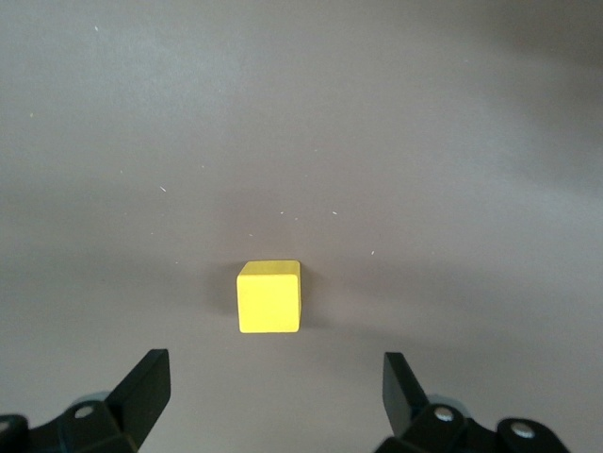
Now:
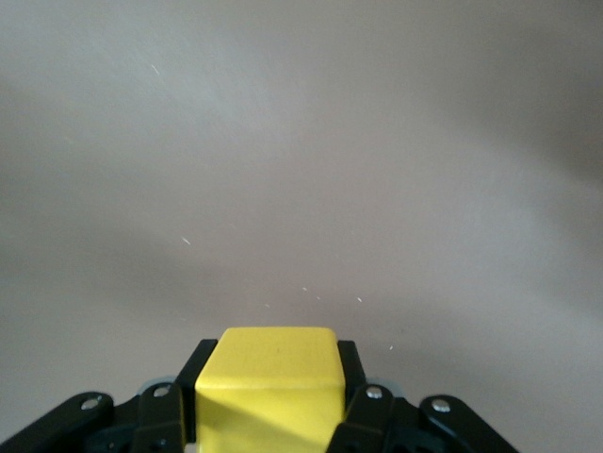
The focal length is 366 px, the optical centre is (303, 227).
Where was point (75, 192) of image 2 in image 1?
[54, 166]
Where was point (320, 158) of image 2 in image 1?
[271, 87]
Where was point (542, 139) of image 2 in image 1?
[479, 25]
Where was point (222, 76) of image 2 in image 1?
[164, 27]
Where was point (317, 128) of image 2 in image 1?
[263, 59]
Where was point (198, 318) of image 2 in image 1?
[191, 259]
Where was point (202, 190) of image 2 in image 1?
[168, 140]
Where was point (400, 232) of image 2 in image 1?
[360, 143]
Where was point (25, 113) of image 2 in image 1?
out of view
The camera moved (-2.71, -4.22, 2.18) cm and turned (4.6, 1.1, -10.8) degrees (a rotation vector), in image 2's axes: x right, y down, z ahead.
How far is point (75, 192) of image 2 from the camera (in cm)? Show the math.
Same point in image 1: (54, 166)
Lens distortion: small
With the camera's turn undone = (54, 166) rotated by (-4.6, -1.1, 10.8) degrees = (61, 149)
Disparity in y = 149 - 192 = -43 px
Pixels from centre = 149 - 227 = -78 px
Depth = (focal length * move down - pixels from centre * move ahead) / disparity = (366 * (-4.22) - (-78) * 2.18) / (-43) = (-1544.52 - (-170.04)) / (-43) = -1374.48 / (-43) = 32.0 cm
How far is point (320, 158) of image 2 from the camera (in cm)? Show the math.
Same point in image 1: (271, 87)
Lens distortion: small
With the camera's turn undone = (271, 87) rotated by (-4.6, -1.1, 10.8) degrees = (288, 115)
Disparity in y = 115 - 158 = -43 px
Pixels from centre = 115 - 227 = -112 px
Depth = (focal length * move down - pixels from centre * move ahead) / disparity = (366 * (-4.22) - (-112) * 2.18) / (-43) = (-1544.52 - (-244.16)) / (-43) = -1300.36 / (-43) = 30.2 cm
